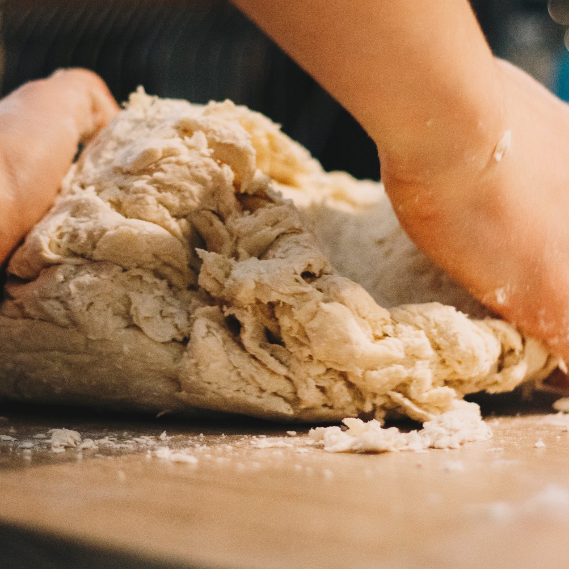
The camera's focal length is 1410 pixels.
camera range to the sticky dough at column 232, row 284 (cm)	58.7
